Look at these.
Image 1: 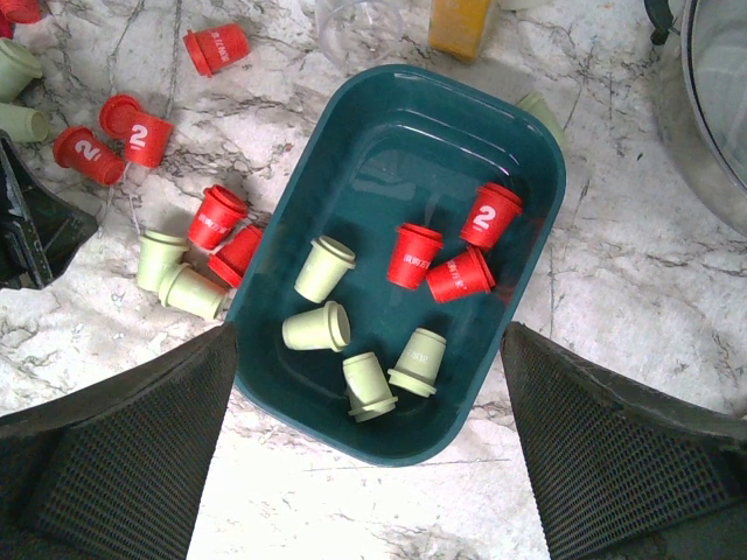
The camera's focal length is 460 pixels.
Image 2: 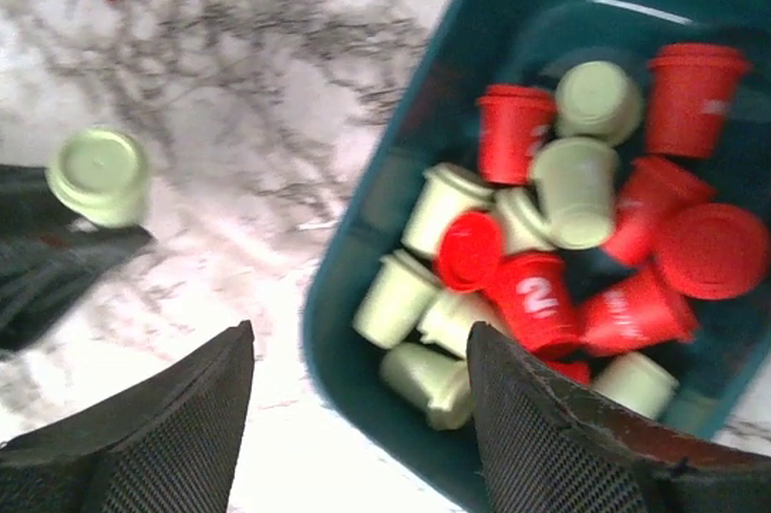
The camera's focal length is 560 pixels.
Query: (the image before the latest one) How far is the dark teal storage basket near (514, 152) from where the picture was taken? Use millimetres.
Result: 329 millimetres
